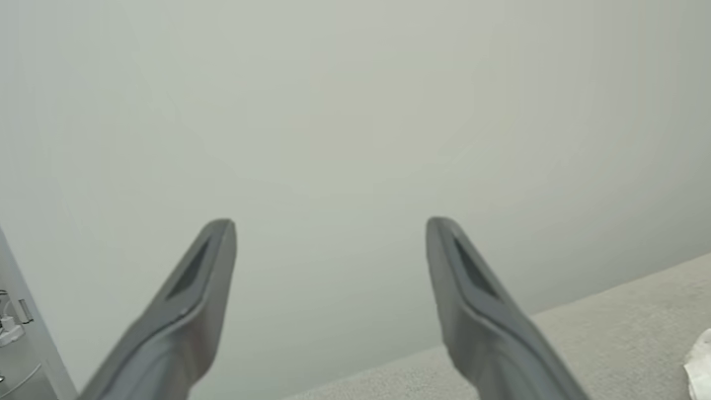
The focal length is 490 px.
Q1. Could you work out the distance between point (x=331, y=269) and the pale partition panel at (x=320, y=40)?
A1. Close to 30.2 centimeters.

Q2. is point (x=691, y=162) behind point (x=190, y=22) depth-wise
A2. yes

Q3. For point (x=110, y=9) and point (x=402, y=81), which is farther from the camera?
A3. That would be point (x=402, y=81).

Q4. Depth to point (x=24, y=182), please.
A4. Point (x=24, y=182) sits about 54.7 centimeters away.

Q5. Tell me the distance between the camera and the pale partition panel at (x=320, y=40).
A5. I'd say 57.9 centimeters.

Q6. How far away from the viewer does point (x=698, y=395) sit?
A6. Maybe 33.5 centimeters.

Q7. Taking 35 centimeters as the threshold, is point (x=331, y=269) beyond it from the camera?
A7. yes

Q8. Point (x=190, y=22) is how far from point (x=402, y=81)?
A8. Estimated: 26.7 centimeters.

